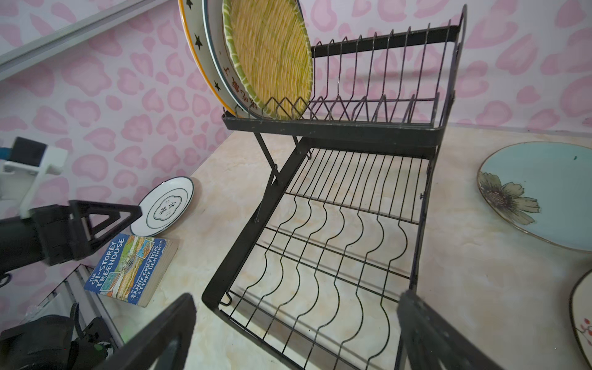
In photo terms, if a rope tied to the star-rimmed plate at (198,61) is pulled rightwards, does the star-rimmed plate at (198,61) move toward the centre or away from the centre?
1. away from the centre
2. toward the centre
2
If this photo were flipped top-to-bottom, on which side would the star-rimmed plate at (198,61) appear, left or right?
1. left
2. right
1
